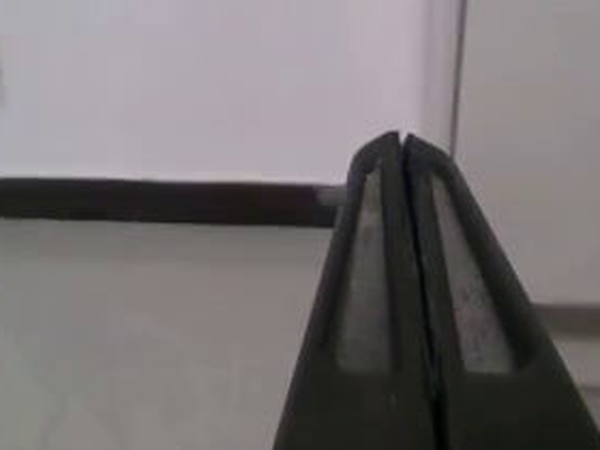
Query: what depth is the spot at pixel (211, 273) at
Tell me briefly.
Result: About 83.1 centimeters.
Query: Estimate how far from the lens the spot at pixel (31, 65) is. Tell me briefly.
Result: 78.8 centimeters from the camera.
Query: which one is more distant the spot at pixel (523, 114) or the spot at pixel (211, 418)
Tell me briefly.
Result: The spot at pixel (211, 418) is the more distant one.
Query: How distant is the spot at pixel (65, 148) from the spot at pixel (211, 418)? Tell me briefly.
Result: My estimate is 37.2 centimeters.
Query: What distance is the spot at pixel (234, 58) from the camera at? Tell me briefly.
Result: Around 75.7 centimeters.
